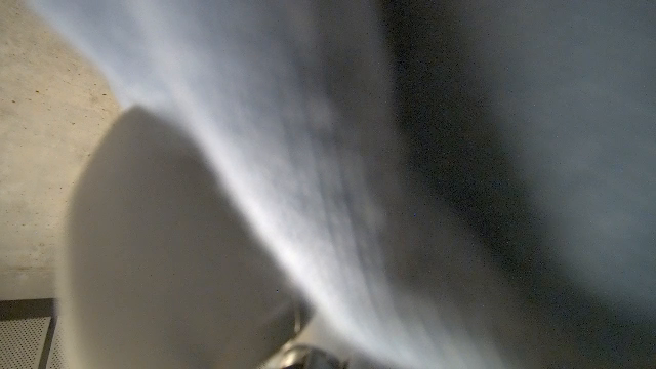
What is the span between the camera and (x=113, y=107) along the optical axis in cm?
74.8
